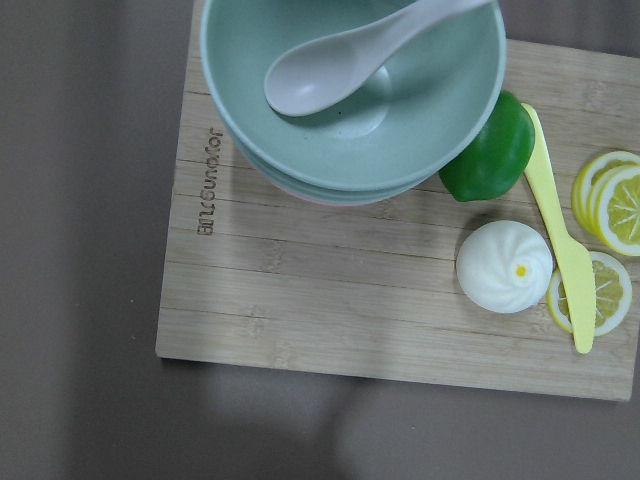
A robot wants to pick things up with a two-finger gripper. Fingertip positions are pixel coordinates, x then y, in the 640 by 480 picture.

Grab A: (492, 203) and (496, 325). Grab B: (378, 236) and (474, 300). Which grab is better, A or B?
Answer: A

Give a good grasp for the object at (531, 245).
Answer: [[483, 323], [509, 205]]

